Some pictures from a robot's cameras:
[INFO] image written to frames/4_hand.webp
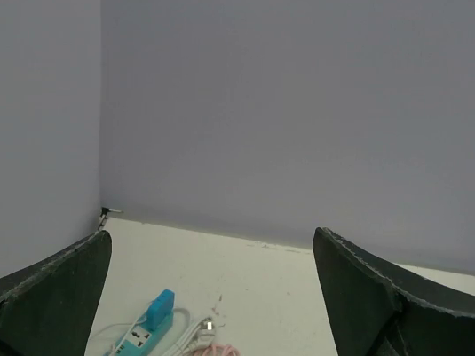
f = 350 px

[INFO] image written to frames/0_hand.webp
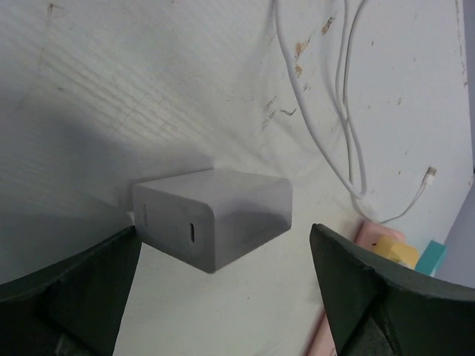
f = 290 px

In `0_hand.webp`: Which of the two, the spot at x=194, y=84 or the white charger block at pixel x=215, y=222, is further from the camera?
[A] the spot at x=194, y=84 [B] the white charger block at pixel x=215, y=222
A

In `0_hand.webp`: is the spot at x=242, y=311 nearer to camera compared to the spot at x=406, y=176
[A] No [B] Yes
B

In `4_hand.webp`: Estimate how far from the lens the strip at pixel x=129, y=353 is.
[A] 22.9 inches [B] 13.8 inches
A

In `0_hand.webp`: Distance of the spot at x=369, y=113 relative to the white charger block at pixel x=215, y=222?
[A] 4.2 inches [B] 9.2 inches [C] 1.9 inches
B

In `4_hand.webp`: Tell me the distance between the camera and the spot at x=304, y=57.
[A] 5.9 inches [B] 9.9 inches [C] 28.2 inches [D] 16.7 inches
C

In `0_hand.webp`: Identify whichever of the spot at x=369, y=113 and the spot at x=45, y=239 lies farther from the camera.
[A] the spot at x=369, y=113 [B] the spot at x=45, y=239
A

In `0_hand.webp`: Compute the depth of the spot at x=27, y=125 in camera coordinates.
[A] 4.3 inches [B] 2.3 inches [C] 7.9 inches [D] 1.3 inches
A

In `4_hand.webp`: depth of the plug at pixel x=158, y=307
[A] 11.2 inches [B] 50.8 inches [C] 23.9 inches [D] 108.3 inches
C

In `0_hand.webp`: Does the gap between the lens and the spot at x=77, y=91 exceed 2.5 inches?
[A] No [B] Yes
B

